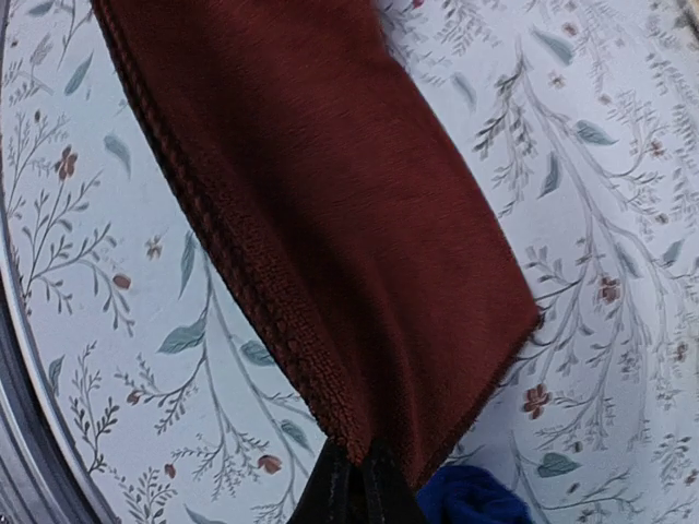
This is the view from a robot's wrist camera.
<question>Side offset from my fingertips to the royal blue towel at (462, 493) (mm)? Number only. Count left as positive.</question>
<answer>-52</answer>
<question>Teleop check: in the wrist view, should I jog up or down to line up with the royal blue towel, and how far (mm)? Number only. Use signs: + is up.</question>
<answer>-76</answer>
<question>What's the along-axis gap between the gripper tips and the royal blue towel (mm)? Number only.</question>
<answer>24</answer>
